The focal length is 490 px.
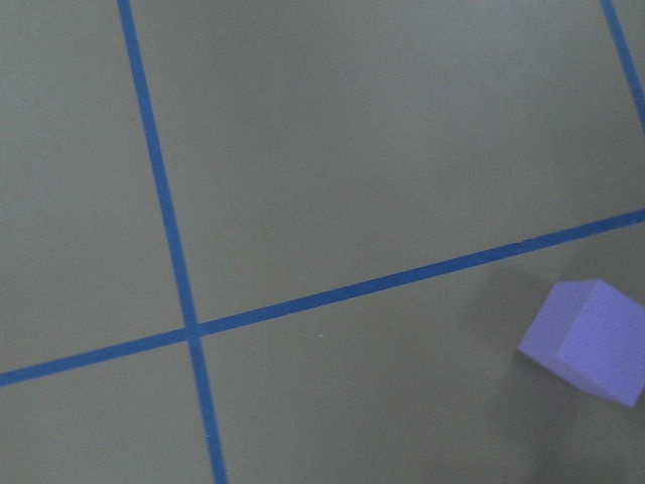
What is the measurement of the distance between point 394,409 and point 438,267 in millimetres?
114

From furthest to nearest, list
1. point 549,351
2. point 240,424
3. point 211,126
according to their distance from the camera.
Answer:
1. point 211,126
2. point 240,424
3. point 549,351

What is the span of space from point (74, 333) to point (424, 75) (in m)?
0.344

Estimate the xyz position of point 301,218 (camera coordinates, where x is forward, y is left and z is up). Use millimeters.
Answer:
(390, 49, 19)

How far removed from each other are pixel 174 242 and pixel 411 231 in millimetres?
186

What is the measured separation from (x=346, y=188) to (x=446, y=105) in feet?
0.359

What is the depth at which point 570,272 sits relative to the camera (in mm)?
394

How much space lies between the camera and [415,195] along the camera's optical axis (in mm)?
397

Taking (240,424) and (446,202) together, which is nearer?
(240,424)

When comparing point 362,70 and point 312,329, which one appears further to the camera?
point 362,70

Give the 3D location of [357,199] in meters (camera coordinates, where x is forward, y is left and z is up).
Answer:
(0.395, 0.005, 0.035)

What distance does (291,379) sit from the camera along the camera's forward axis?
14.71 inches

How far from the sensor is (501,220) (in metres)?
0.397

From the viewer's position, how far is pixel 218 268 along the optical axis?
38.3cm

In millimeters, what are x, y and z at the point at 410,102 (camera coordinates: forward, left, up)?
(407, -39, 116)

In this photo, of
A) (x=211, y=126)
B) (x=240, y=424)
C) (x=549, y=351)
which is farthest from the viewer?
(x=211, y=126)

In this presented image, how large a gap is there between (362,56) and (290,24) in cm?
6.6

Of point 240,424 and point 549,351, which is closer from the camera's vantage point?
point 549,351

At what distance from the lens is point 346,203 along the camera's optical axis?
39.4 cm

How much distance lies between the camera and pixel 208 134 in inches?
15.58

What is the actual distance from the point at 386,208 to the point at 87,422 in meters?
0.278

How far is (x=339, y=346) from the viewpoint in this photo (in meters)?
0.378

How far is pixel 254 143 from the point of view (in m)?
0.396
